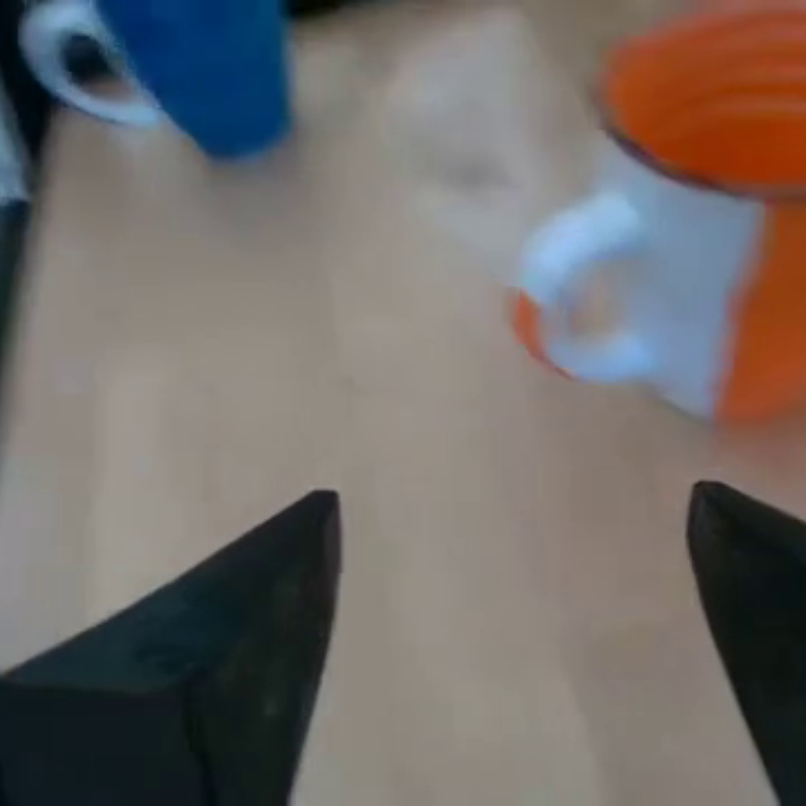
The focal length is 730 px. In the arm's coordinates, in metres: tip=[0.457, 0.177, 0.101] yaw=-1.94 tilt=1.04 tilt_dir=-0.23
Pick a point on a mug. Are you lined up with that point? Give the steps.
Mug: at (798, 110)
Going straight down, the gripper lands at: (575, 720)
Gap right in the picture: about 0.082 m
Gap up in the picture: about 0.138 m
Picture right, in the arm's axes = (cos(yaw), sin(yaw)) = (cos(-1.94), sin(-1.94)) = (-0.361, -0.933)
Picture up, in the arm's axes = (-sin(yaw), cos(yaw)) = (0.933, -0.361)
Move = gap right * picture right + gap up * picture up = 0.082 * (-0.361, -0.933) + 0.138 * (0.933, -0.361) = (0.099, -0.126) m
New position = tip + move = (0.457, 0.177) + (0.099, -0.126) = (0.556, 0.051) m
Length of the move = sqrt(0.099^2 + (-0.126)^2) = 0.160 m
Lined up (within 0.02 m)? 0.160 >= 0.02, so no
